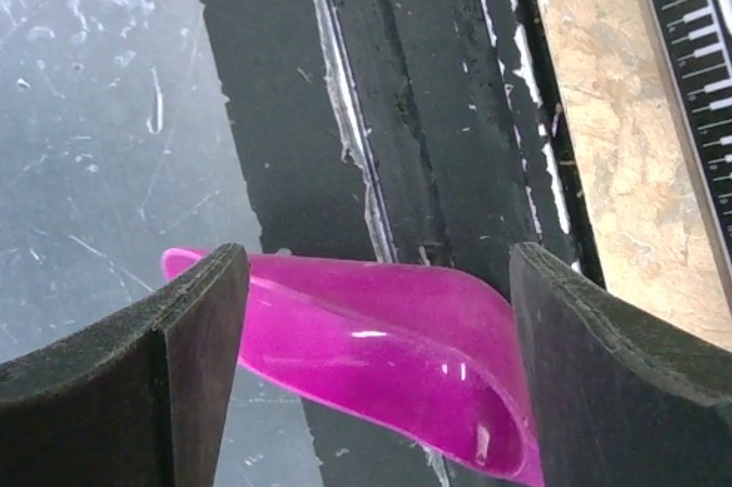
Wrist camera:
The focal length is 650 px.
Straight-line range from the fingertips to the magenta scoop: 7.4 centimetres.
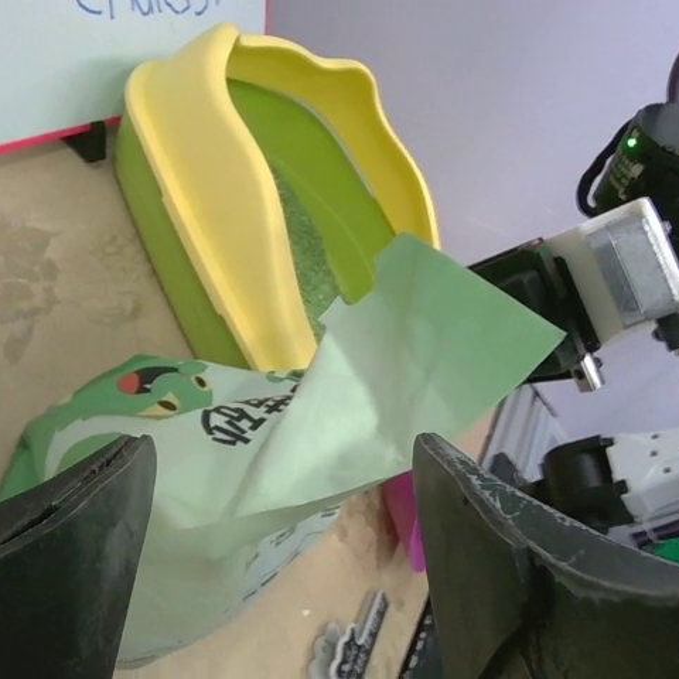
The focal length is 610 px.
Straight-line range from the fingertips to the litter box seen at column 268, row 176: 30.0 centimetres.
